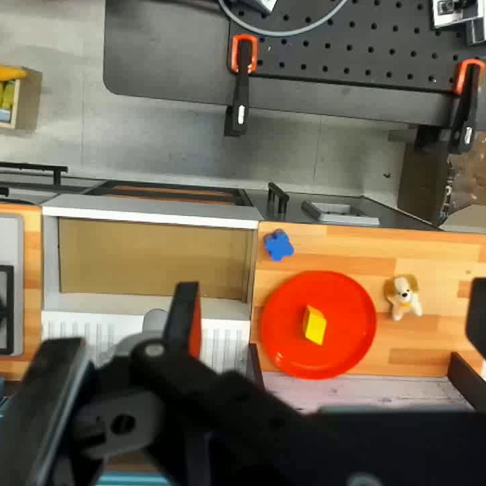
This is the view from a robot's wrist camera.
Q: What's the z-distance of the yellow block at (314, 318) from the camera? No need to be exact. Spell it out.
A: seventy-three centimetres
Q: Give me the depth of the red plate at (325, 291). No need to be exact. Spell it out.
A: seventy-seven centimetres
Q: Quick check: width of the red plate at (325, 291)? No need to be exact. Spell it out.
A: eighteen centimetres
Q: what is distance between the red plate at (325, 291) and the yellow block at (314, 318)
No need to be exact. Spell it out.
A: five centimetres
